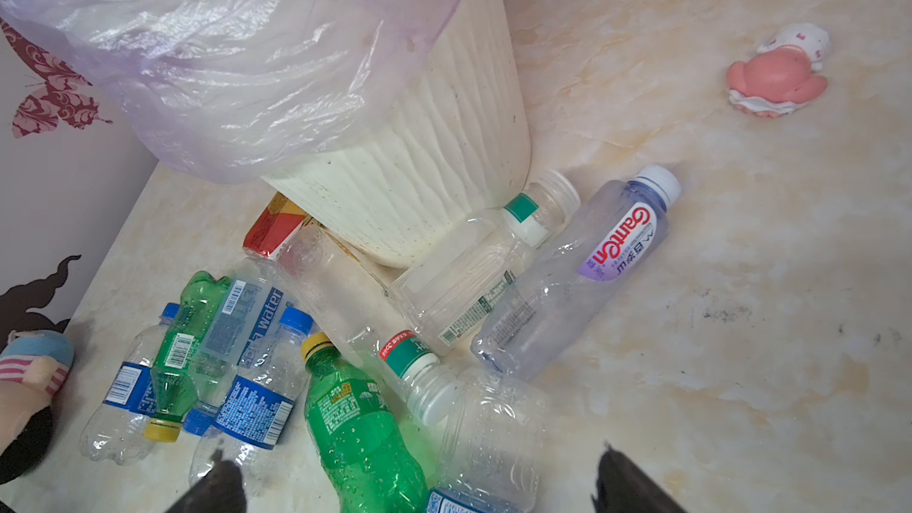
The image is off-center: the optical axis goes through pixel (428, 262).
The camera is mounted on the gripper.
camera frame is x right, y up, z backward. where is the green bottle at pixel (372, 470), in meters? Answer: (-0.033, -0.141, -0.277)
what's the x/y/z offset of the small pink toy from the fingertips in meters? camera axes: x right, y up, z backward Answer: (0.259, 0.165, -0.205)
